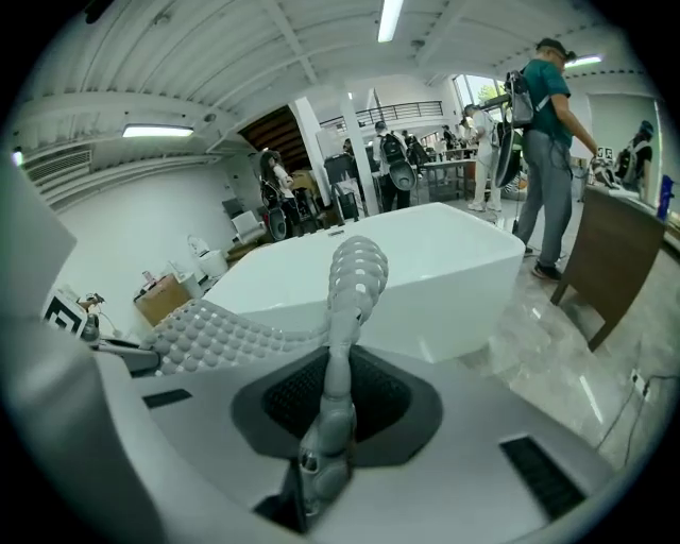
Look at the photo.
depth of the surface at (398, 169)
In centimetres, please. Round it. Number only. 186
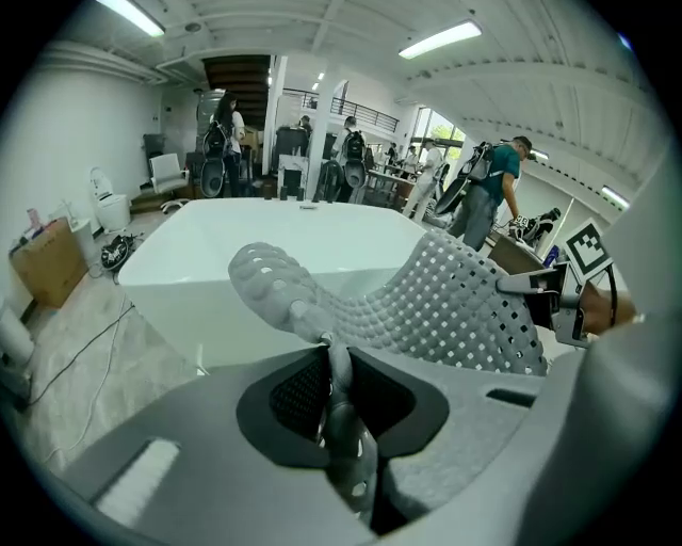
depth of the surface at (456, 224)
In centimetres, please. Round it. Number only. 145
